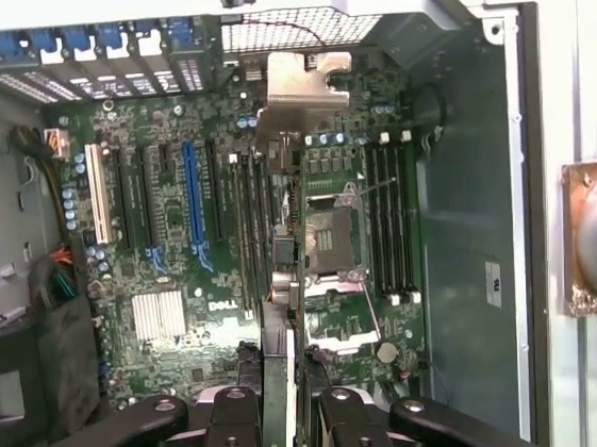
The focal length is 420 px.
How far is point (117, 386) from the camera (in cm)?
38.9
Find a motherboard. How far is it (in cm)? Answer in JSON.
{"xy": [161, 324], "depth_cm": 38.1}
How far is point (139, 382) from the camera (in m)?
0.390
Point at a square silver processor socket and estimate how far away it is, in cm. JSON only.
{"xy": [332, 236], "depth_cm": 38.8}
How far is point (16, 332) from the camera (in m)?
0.257
